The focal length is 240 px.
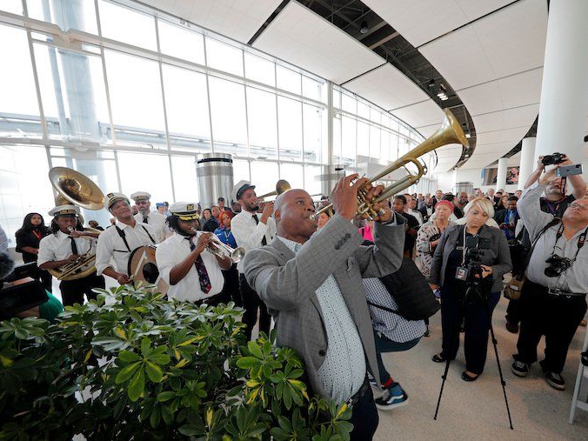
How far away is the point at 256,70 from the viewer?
9.34 metres

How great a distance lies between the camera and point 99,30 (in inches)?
255

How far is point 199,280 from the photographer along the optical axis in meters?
2.36

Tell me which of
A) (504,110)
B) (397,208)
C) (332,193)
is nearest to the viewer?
(332,193)

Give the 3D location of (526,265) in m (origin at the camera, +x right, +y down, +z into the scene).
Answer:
(2.60, 0.50, 2.69)

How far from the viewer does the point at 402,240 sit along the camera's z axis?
1354mm

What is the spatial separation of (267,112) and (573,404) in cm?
1064

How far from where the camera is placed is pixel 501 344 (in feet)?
9.87

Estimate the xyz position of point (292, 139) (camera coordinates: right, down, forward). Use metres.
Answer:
(-0.05, -3.70, 11.05)

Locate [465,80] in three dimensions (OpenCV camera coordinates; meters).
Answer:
(6.17, -5.03, 8.65)

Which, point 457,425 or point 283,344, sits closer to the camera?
point 283,344

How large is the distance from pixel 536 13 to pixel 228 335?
9128 millimetres

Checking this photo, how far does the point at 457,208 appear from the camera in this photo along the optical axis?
275 inches

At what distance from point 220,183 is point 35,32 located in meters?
5.43

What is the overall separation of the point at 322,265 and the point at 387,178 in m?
2.16

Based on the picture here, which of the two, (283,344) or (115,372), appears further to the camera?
(283,344)

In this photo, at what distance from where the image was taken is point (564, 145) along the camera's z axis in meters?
3.59

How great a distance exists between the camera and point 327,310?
3.89 feet

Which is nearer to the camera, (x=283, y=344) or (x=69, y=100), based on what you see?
(x=283, y=344)

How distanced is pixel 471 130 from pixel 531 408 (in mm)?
18514

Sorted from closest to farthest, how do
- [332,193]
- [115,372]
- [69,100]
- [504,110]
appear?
1. [115,372]
2. [332,193]
3. [69,100]
4. [504,110]

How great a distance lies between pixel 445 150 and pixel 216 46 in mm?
17240

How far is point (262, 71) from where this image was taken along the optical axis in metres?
9.52
